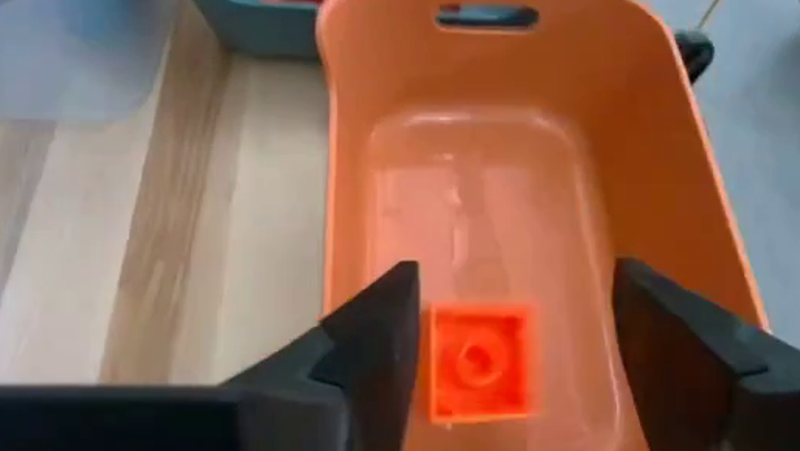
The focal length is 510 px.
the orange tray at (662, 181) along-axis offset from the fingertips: 101 millimetres
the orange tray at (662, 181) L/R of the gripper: Right
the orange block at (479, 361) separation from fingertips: 84 millimetres
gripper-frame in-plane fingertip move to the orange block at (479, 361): Left: 5 millimetres, down: 63 millimetres
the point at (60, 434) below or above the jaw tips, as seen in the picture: Below
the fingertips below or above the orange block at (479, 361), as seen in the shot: Above
